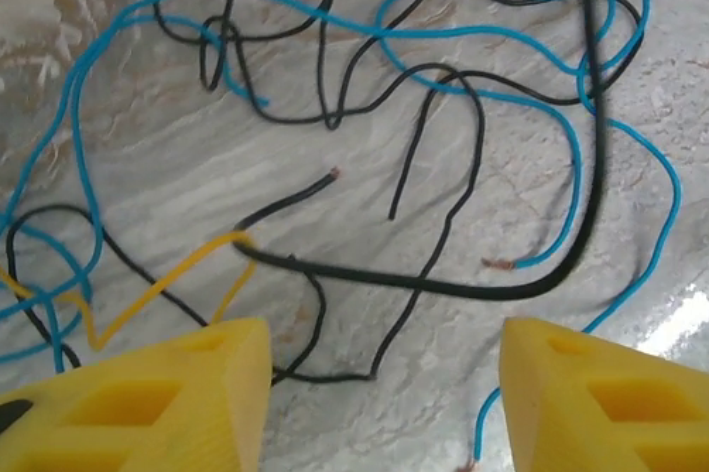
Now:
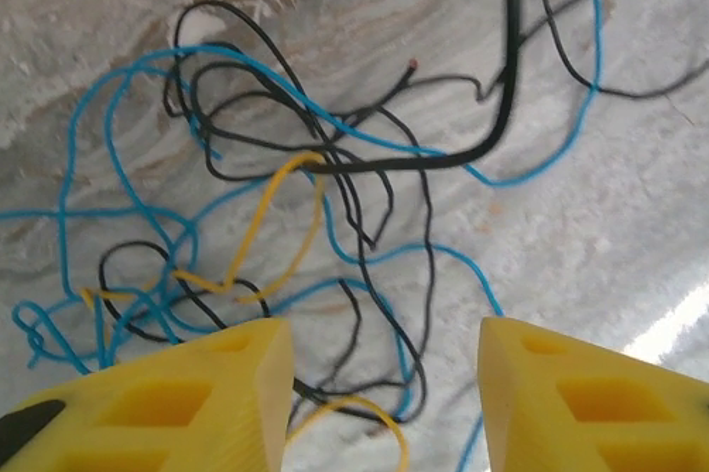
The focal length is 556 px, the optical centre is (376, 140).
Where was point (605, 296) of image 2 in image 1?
[428, 424]
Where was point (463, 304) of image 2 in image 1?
hidden
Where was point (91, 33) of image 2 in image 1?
out of view
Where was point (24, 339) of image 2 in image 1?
out of view
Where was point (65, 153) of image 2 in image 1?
out of view
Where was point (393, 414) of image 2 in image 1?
out of view
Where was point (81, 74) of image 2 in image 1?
out of view
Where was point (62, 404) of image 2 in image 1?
on the gripper
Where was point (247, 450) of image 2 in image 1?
on the gripper
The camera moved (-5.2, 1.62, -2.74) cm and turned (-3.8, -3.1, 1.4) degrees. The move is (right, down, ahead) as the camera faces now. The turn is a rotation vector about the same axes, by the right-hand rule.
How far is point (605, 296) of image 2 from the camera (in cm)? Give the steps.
In image 1: (428, 424)
Lens distortion: small
Corrected for the turn = (428, 424) rotated by (3.8, 3.1, -1.4) degrees = (463, 379)
Shift in x = 463 − 605 = -142 px
Pixels from centre = 463 − 376 = 87 px
Depth = (focal length × move right − pixels from centre × move ahead) / shift = (556 × (-5.2) − 87 × (-2.74)) / (-142) = (-2891.2 − (-238.38)) / (-142) = -2652.82 / (-142) = 18.7 cm
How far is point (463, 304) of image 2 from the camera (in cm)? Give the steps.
In image 1: hidden, so can't triangulate
Estimated depth ≈ 18.6 cm
